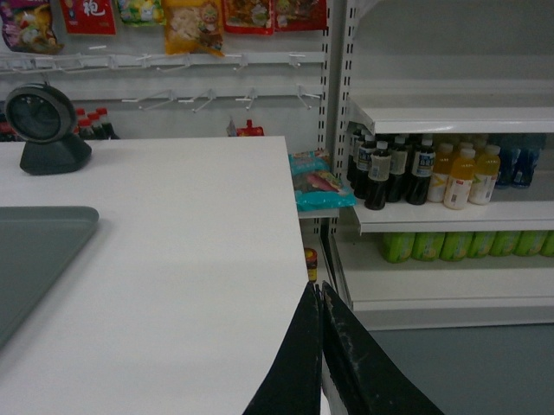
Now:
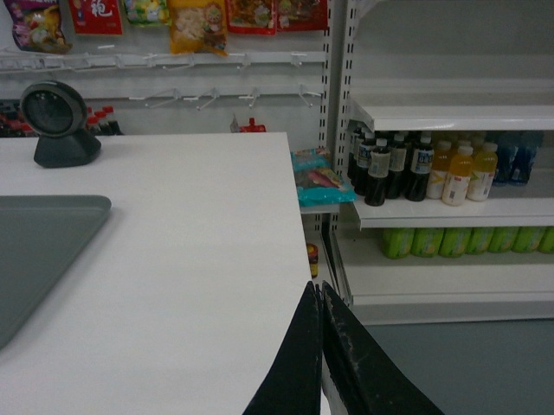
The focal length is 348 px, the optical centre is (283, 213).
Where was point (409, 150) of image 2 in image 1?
[409, 152]
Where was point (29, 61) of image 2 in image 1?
[20, 62]
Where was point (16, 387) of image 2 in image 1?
out of view
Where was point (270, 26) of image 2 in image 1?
[268, 26]
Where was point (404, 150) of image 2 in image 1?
[405, 152]
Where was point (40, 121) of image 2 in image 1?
[26, 126]
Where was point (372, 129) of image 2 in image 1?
[373, 131]
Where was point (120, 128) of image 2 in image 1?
[114, 130]
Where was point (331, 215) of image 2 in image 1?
[330, 219]
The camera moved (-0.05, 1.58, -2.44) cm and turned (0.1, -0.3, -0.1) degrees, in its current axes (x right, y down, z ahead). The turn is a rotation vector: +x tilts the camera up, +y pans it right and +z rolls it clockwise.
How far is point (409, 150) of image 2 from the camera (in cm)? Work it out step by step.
Same point in image 1: (409, 152)
Lens distortion: small
Corrected for the turn = (409, 152) rotated by (-0.1, 0.3, 0.1) degrees = (411, 153)
Shift in y = 153 - 150 = 3 px, too small to triangulate
Depth ≈ 108.5 cm
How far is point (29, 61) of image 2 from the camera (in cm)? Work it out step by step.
Same point in image 1: (20, 62)
Lens distortion: small
Corrected for the turn = (20, 62) rotated by (-0.1, 0.3, 0.1) degrees = (23, 63)
Shift in x = 23 - 29 = -6 px, too small to triangulate
Depth ≈ 107.7 cm
